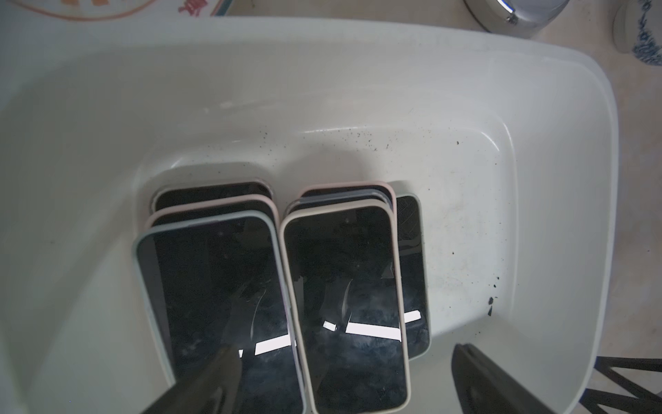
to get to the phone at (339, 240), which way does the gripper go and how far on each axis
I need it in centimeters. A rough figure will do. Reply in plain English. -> Reaching the phone at (339, 240) means the fingers travel 0 centimetres right, 1 centimetre up and 6 centimetres forward.
